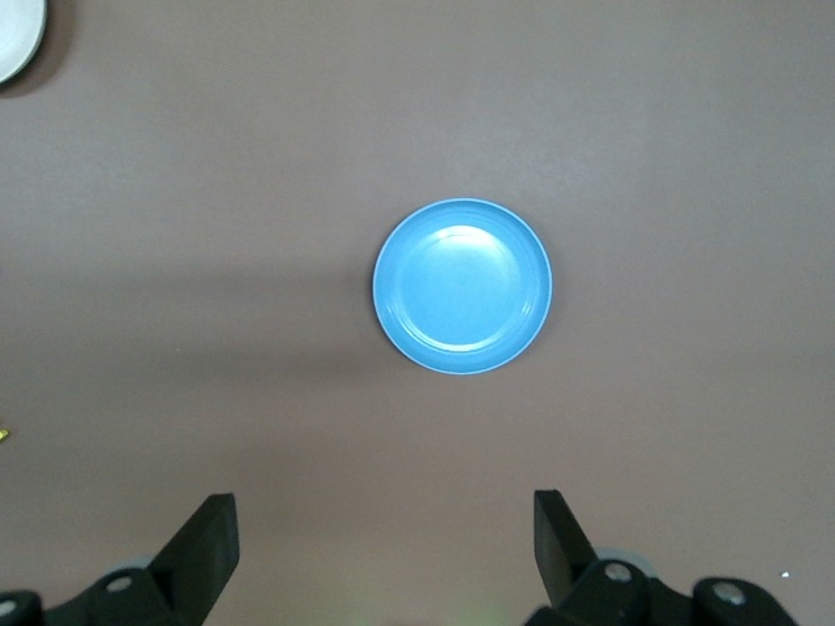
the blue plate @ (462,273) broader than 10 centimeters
yes

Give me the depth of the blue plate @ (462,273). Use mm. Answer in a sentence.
The blue plate @ (462,273) has a depth from the camera of 571 millimeters.

